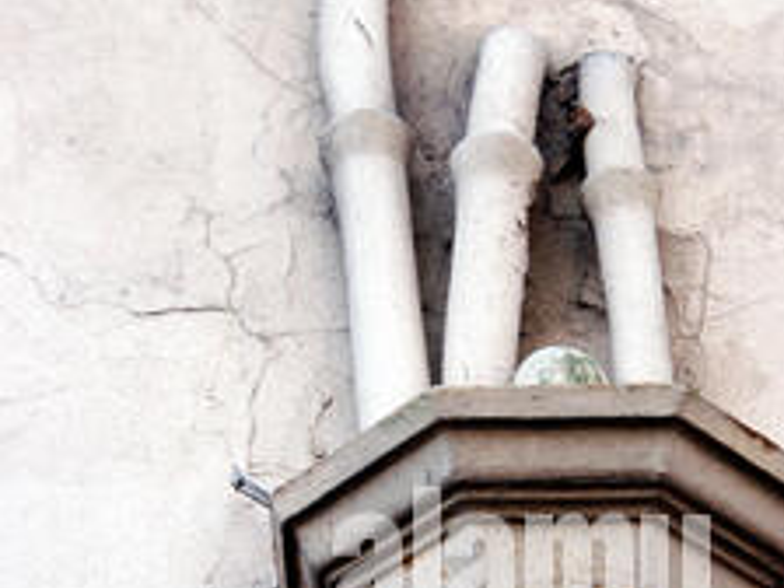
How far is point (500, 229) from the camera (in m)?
2.334
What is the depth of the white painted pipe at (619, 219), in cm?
237.5
